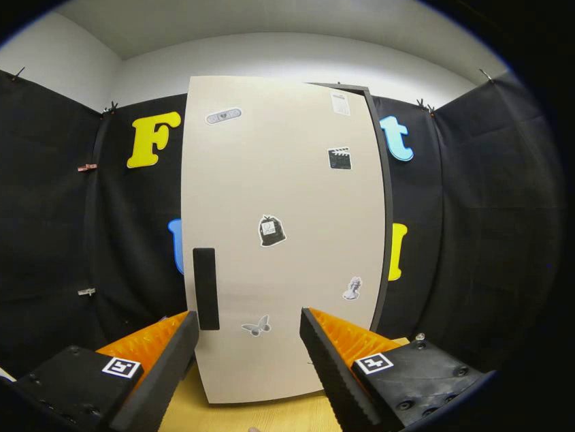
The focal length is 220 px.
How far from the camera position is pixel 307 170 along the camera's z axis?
0.303 m

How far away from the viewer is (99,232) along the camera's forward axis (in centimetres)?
70.5

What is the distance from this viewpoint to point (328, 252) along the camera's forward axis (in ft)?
1.017

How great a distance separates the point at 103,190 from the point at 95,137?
32.4 centimetres

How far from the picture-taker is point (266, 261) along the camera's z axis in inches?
10.97

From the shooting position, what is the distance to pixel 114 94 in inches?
30.83

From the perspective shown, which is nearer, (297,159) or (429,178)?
(297,159)

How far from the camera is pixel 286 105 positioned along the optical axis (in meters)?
0.297

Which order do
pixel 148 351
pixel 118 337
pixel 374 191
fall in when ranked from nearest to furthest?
1. pixel 148 351
2. pixel 374 191
3. pixel 118 337

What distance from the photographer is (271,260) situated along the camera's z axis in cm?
28.1

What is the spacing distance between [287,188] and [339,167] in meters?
0.094

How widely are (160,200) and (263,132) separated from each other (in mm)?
661

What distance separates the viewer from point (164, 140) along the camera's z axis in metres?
0.742

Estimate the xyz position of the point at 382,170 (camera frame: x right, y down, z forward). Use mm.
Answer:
(163, -88, 350)

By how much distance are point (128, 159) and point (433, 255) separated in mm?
1452

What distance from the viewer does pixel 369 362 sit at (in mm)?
70

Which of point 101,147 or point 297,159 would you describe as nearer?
point 297,159

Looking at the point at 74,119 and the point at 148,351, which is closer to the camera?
the point at 148,351

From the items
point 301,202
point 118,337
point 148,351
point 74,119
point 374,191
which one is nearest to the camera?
point 148,351

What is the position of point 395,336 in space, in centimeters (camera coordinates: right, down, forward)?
(59.6, 68.8, 89.6)

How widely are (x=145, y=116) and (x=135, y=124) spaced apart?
0.059 metres

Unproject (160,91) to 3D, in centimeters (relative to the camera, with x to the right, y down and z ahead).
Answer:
(-58.6, -72.4, 80.9)

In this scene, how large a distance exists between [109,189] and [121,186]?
0.206 ft
